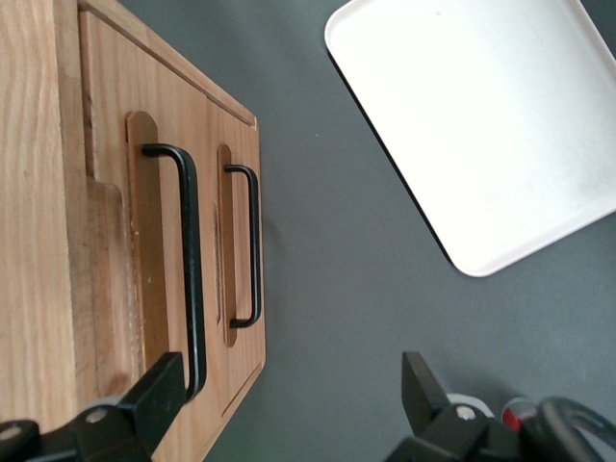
**Distance of pixel (417, 14) from the lens? Answer in a sentence.**
The distance between the lens and pixel (417, 14) is 45.5 centimetres.

**which is nearer, pixel (178, 141) or pixel (596, 299)
Answer in a sentence.**
Out of pixel (178, 141) and pixel (596, 299), closest to the camera is pixel (178, 141).

**How much farther from the camera is pixel (307, 337) than pixel (98, 108)? Answer in a sentence.**
The front-to-back separation from pixel (98, 108) back to pixel (307, 337) is 31.5 centimetres.

**What's the difference between how far pixel (282, 150) is and how far pixel (117, 335) is from the camera? Answer in a sentence.**
Depth-wise, pixel (282, 150) exceeds pixel (117, 335) by 28.6 centimetres.

**Distance from pixel (596, 299) to pixel (282, 150)? Answer in a sentence.**
Going straight from pixel (282, 150) to pixel (596, 299) covers 43.5 centimetres.

